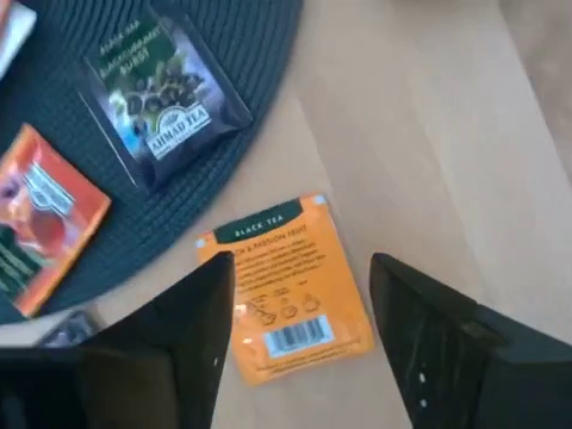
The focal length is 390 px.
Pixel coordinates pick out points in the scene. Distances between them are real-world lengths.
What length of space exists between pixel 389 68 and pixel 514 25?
0.054m

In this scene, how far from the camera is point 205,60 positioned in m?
0.179

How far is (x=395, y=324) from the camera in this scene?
93 mm

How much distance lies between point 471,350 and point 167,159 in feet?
0.491

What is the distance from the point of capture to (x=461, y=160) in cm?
16.8

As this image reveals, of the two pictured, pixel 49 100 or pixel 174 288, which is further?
pixel 49 100

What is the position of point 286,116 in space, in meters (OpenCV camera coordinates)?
(0.000, -0.045, 0.178)

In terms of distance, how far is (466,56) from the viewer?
0.169 m

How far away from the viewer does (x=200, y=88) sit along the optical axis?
0.176 metres

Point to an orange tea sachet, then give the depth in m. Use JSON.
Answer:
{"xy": [287, 286], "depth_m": 0.172}

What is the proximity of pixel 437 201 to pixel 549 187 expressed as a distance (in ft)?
0.148

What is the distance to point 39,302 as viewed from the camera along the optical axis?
186mm

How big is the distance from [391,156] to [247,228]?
72 mm

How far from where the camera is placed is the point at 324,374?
0.174 meters

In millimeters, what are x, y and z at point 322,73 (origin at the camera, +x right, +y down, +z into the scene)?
(16, -65, 176)

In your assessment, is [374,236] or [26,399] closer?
[26,399]

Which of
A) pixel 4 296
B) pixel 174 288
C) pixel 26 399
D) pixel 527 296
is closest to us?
pixel 26 399

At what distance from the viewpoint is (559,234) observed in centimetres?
16.3
